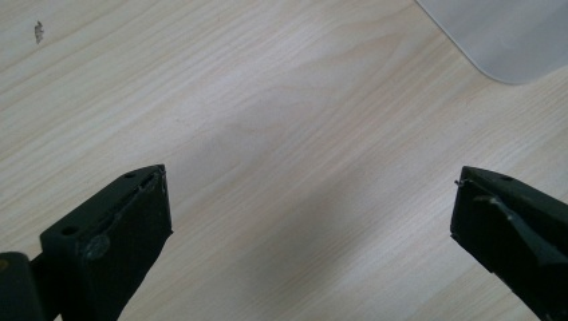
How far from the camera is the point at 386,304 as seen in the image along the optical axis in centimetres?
15.8

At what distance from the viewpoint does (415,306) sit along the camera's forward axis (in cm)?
15.8

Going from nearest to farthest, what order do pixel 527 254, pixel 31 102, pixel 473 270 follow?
pixel 527 254 < pixel 473 270 < pixel 31 102

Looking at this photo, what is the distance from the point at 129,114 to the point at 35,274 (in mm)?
140

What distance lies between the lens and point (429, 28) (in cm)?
18.4

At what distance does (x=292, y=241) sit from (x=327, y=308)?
41 millimetres

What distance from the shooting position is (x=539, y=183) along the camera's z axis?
16.7 centimetres

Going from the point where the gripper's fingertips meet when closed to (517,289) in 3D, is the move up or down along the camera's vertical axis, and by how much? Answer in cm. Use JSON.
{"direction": "down", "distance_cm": 2.3}

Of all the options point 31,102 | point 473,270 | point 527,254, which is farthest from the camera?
point 31,102

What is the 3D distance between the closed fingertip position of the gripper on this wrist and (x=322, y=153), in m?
0.062

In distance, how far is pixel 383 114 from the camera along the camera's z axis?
176 mm

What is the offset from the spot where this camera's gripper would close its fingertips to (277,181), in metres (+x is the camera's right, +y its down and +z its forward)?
(-0.013, 0.005, 0.057)

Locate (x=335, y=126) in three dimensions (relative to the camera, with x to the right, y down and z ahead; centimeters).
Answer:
(3.1, -2.1, 17.5)

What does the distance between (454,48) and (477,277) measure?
137 mm

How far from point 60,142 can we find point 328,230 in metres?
0.171

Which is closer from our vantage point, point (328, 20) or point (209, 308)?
point (209, 308)

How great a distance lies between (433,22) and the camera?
0.185 metres

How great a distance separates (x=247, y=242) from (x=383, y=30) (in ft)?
0.514

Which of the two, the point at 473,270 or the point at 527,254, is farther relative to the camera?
the point at 473,270

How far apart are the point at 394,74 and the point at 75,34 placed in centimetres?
20.8

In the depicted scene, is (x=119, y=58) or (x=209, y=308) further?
(x=119, y=58)

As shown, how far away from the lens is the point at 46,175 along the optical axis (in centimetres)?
17.4

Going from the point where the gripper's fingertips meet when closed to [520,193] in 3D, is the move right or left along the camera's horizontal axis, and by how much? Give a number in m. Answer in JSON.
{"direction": "right", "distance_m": 0.048}

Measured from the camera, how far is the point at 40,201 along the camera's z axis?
17.1cm

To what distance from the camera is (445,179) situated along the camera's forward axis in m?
0.168

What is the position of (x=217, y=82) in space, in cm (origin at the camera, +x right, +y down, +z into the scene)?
(-4.2, -4.9, 18.1)

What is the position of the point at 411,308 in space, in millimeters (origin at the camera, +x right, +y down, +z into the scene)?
(70, 81, 158)
